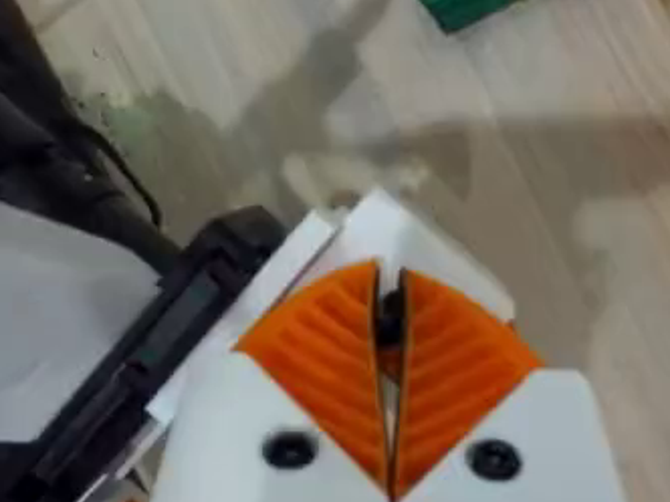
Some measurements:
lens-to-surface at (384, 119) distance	379 mm
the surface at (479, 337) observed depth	148 mm
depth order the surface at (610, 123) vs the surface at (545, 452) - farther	the surface at (610, 123)
